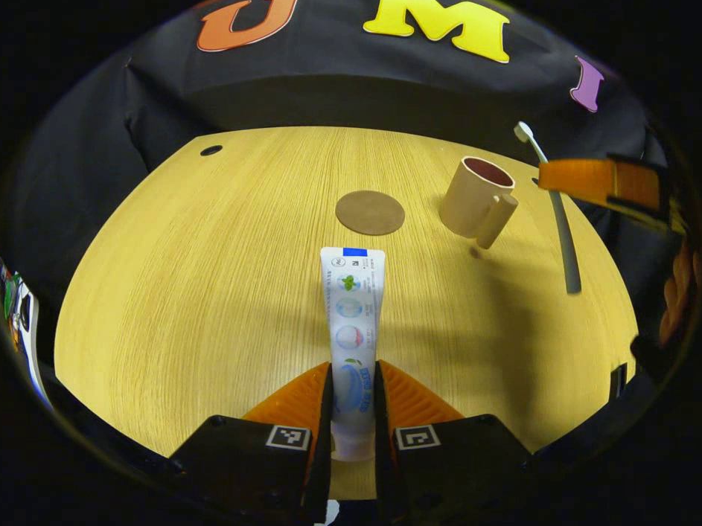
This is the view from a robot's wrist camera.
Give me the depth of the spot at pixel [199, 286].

0.234 meters

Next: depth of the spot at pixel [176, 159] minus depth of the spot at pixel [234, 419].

0.355 meters

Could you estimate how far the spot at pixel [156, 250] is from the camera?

0.258 meters

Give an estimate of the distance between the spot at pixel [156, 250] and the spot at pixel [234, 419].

0.318 meters

